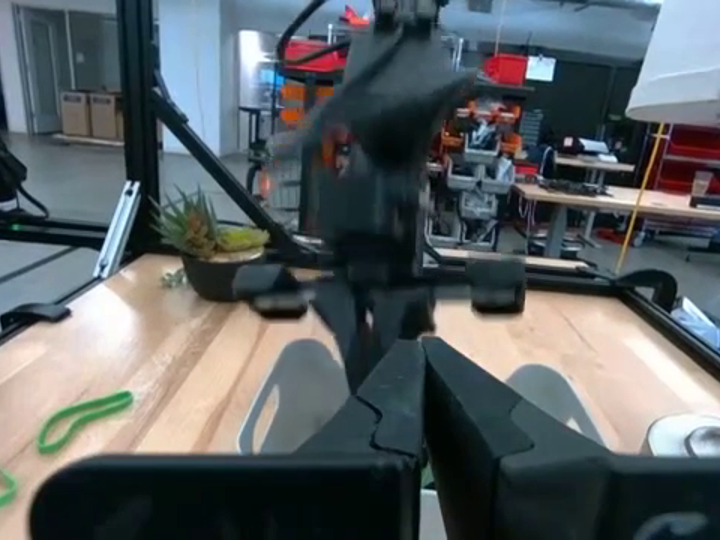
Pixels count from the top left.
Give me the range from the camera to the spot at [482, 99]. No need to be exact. 210cm
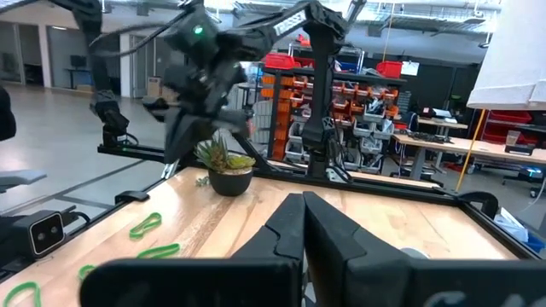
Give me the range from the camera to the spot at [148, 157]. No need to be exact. 79cm
